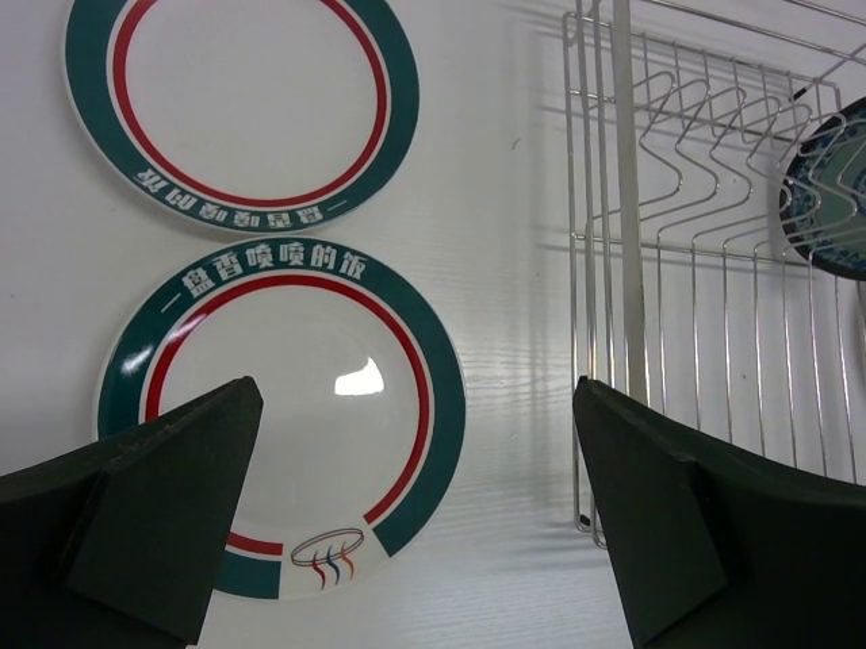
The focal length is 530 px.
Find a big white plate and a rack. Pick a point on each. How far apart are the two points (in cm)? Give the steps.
Big white plate: pixel (349, 357), depth ≈ 32.0 cm
Rack: pixel (701, 317), depth ≈ 40.9 cm
Offset across the image ≈ 25.9 cm
Depth offset = 40.9 - 32.0 = 8.9 cm
Straight-line distance = √(offset across the image² + depth offset²) = √(25.9² + 8.9²) = 27.4 cm
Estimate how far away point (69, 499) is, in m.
0.072
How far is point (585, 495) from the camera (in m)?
0.357
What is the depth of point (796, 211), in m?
0.433
